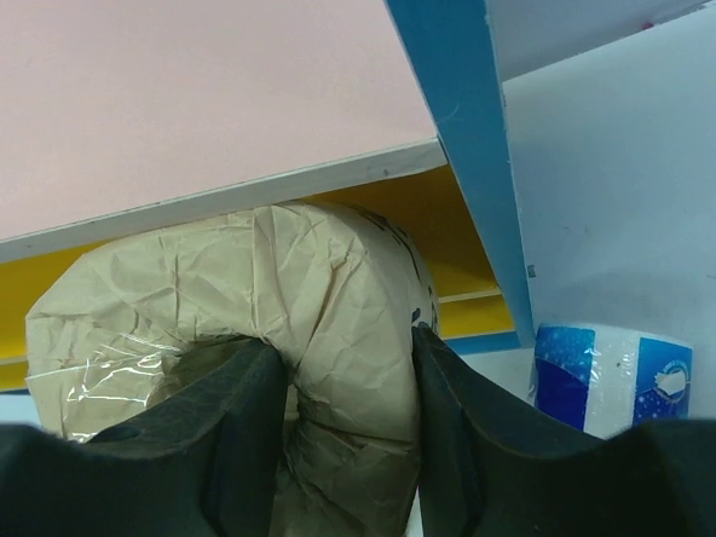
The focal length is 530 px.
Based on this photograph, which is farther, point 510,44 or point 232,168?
point 510,44

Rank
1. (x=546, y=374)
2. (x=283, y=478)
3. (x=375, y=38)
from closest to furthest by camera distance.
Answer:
(x=375, y=38) → (x=283, y=478) → (x=546, y=374)

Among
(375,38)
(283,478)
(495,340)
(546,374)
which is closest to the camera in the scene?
(375,38)

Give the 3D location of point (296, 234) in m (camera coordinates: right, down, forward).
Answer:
(-0.014, -0.008, 0.121)

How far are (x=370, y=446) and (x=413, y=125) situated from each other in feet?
0.229

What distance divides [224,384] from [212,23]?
0.080m

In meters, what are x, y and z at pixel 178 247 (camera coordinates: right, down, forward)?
(-0.043, -0.005, 0.124)

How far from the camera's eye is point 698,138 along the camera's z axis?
0.458 meters

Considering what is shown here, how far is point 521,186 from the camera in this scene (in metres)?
0.500

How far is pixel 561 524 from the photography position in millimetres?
46

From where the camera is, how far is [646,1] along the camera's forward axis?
47.0 cm

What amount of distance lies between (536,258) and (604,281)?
6.0 centimetres

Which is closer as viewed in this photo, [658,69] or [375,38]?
[375,38]

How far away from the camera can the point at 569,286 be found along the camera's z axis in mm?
464

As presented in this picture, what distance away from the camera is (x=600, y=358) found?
1.134ft

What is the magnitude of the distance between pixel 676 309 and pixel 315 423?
0.415 m

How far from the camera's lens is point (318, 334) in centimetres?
11.9

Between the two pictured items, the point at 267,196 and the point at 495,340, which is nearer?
the point at 267,196

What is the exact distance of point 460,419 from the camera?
0.270 ft

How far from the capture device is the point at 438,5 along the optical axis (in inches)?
2.51

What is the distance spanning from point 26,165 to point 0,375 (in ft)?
1.431

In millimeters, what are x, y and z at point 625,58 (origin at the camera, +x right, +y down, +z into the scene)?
(255, -200, 496)

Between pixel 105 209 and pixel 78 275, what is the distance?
0.023 meters
